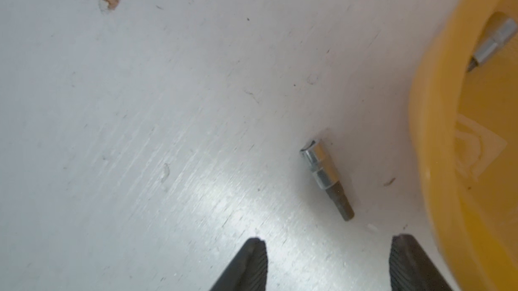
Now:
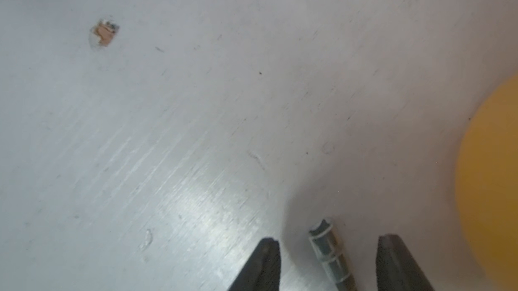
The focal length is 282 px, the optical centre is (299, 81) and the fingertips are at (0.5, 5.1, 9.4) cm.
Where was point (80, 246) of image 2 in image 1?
[110, 183]
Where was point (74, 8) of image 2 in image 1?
out of view
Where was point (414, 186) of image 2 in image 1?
[390, 105]
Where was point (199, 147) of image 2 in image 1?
[202, 89]
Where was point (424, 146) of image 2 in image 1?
[396, 69]
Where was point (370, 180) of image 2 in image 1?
[351, 103]
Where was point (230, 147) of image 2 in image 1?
[228, 86]
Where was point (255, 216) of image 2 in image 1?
[254, 143]
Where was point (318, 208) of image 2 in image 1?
[307, 131]
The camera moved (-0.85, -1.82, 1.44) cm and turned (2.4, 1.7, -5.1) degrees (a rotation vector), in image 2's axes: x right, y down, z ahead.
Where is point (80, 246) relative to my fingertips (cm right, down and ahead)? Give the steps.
Same point in image 1: (110, 183)
Lens distortion: small
With the camera's turn undone = (110, 183) rotated by (-2.4, -1.7, 5.1) degrees = (85, 181)
Disparity in y = 181 - 246 = -65 px
Pixels from centre = 181 - 81 = 100 px
Depth = (focal length * move down - pixels from centre * move ahead) / disparity = (282 * (-1.82) - 100 * 1.44) / (-65) = (-513.24 - 144) / (-65) = -657.24 / (-65) = 10.1 cm
Right of the camera ~ -7.9 cm
Down from the camera ~ 5.5 cm
Offset = (right, down, depth) - fingertips = (-7.9, 5.5, 10.1) - (0.5, 5.1, 9.4) = (-8.4, 0.4, 0.7) cm
Would the fingertips close on that exact spot? no
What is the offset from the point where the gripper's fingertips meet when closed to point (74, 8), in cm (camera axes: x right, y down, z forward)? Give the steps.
Same point in image 1: out of view, so can't triangulate
Depth ~ 10.4 cm
Right of the camera ~ -8.3 cm
Down from the camera ~ -2.5 cm
Offset = (right, down, depth) - fingertips = (-8.3, -2.5, 10.4) - (0.5, 5.1, 9.4) = (-8.8, -7.6, 1.0) cm
Would the fingertips close on that exact spot? no
